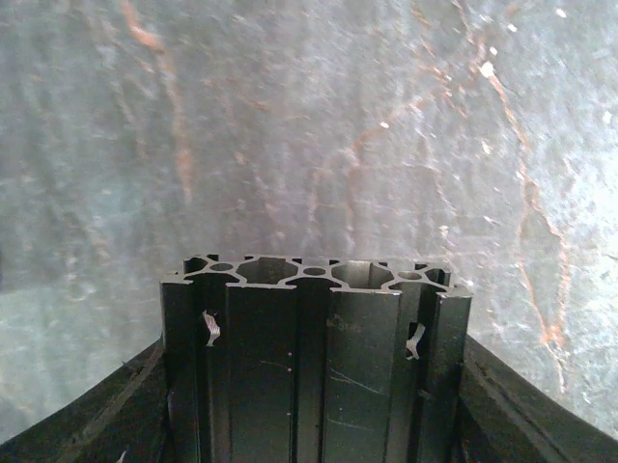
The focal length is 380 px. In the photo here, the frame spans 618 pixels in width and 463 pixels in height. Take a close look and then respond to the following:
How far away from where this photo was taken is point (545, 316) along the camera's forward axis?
0.561 feet

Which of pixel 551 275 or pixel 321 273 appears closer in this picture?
pixel 321 273

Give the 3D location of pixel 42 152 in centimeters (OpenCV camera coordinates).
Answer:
(-18.8, -5.7, 25.6)

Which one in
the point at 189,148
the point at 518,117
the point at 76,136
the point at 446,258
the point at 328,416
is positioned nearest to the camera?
the point at 328,416

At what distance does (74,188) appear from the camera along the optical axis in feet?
0.827

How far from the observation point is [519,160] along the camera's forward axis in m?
0.164

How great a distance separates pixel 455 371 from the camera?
0.075 metres

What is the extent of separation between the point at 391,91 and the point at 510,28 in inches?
2.12

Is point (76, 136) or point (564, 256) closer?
point (564, 256)

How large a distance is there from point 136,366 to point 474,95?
16.5 cm

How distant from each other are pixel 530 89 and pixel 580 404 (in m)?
0.145

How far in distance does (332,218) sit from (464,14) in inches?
4.30

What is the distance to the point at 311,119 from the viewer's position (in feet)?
0.628

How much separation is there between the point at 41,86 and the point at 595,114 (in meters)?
0.315

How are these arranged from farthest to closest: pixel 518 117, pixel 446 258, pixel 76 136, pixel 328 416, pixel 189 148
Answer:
pixel 76 136 > pixel 189 148 > pixel 446 258 > pixel 518 117 > pixel 328 416

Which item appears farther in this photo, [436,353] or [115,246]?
[115,246]

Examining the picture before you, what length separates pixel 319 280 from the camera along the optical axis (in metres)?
0.077

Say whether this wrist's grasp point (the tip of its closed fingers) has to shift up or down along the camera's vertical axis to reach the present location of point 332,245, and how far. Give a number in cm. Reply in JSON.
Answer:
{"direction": "up", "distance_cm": 2.8}

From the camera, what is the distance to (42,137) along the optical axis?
0.832 feet

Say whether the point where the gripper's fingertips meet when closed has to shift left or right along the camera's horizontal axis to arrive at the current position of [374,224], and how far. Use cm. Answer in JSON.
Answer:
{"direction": "right", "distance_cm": 2.9}

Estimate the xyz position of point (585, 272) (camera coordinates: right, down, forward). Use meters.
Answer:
(0.118, 0.016, 0.163)

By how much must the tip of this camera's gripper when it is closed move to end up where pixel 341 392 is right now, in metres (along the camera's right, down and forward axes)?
(0.004, -0.003, -0.021)

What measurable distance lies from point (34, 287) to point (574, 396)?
35.3 cm

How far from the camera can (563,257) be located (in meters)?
0.165

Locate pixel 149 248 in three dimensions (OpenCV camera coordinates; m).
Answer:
(-0.106, 0.008, 0.240)

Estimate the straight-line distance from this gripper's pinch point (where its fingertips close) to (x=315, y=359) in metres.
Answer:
0.021

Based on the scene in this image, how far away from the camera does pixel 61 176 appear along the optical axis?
0.834 feet
